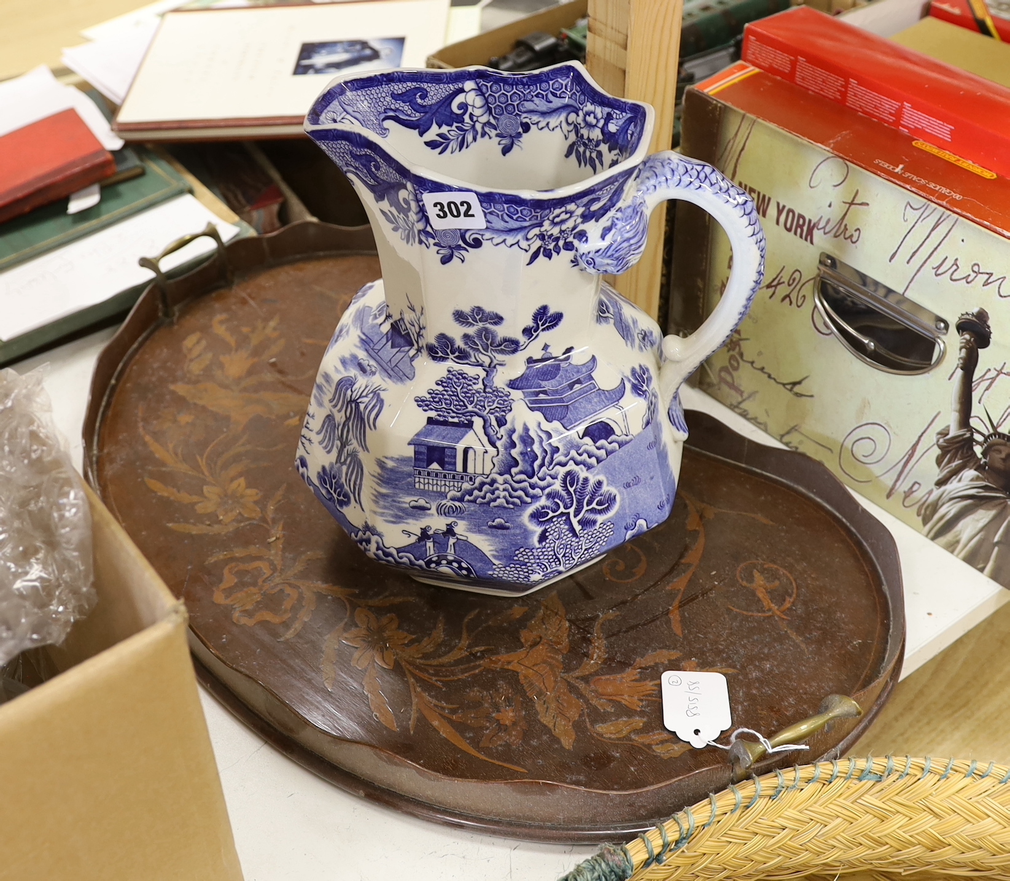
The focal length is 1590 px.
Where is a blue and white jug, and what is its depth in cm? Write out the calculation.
Location: (507, 325)
Edge pixels: (487, 588), (523, 75)
Span in the image = sqrt((523 - 487)^2 + (588 - 75)^2) = 514 px
Actual span: about 29.4 cm
Depth = focal length * actual span / span in the image = 1590 * 29.4 / 514 = 90.9 cm
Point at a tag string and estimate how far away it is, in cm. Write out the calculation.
Location: (761, 740)
Edge pixels: (709, 741), (809, 748)
Span in the image = sqrt((809 - 709)^2 + (748 - 741)^2) = 100 px
Actual span: about 5.5 cm
Depth = focal length * actual span / span in the image = 1590 * 5.5 / 100 = 87.5 cm
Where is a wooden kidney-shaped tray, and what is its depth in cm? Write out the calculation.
Location: (460, 652)
Edge pixels: (85, 434), (854, 732)
Span in the image = sqrt((854 - 85)^2 + (732 - 434)^2) = 825 px
Actual span: about 51.4 cm
Depth = focal length * actual span / span in the image = 1590 * 51.4 / 825 = 99.1 cm
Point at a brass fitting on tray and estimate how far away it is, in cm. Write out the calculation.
Location: (791, 733)
Edge pixels: (731, 764), (854, 701)
Span in the image = sqrt((854 - 731)^2 + (764 - 701)^2) = 138 px
Actual span: about 7.6 cm
Depth = focal length * actual span / span in the image = 1590 * 7.6 / 138 = 87.6 cm
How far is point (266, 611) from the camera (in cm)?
98.4
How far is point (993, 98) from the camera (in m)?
0.98
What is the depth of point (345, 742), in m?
0.89
